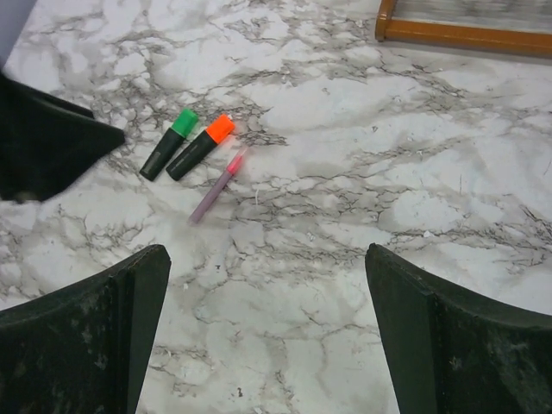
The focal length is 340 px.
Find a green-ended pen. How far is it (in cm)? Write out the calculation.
Location: (181, 128)
Edge pixels: (144, 177), (193, 112)
Size in pixels = sqrt((193 - 144)^2 + (177 - 112)^2) = 81 px
True size ≈ 10.6 cm
Depth = focal length * true size / size in pixels = 340 * 10.6 / 81 = 44.5 cm
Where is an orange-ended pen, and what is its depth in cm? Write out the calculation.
Location: (219, 129)
Edge pixels: (170, 175), (230, 120)
Size in pixels = sqrt((230 - 170)^2 + (175 - 120)^2) = 81 px
True size ≈ 10.5 cm
Depth = focal length * true size / size in pixels = 340 * 10.5 / 81 = 44.1 cm
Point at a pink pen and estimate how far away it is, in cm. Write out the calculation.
Location: (235, 164)
Edge pixels: (192, 222), (247, 148)
Size in pixels = sqrt((247 - 192)^2 + (222 - 148)^2) = 92 px
True size ≈ 11.6 cm
Depth = focal length * true size / size in pixels = 340 * 11.6 / 92 = 42.9 cm
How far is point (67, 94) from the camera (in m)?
0.533
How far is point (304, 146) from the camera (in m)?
0.410
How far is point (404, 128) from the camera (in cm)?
38.5
